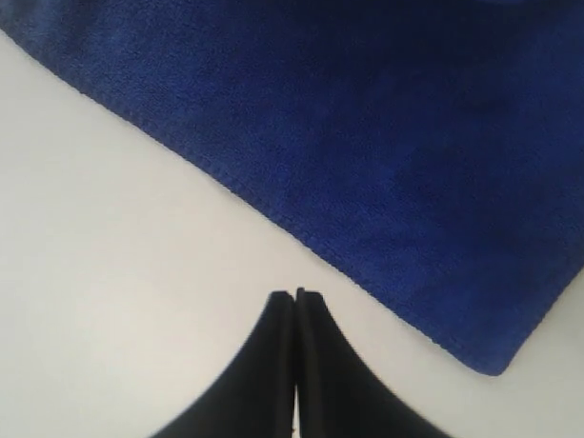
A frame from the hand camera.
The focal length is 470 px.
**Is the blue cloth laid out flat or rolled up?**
Laid out flat

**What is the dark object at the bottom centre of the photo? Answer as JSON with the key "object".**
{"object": "gripper"}

**What's the z-distance of the blue towel near (412, 137) from the camera (centimeters)?**
20.6 cm

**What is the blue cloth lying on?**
A plain, pale surface

**Which is the more faraway one, point (432, 405) or point (256, 353)?**
point (432, 405)

**How far away from the viewer does point (350, 275) sit (centimeters)?**
20.8 cm

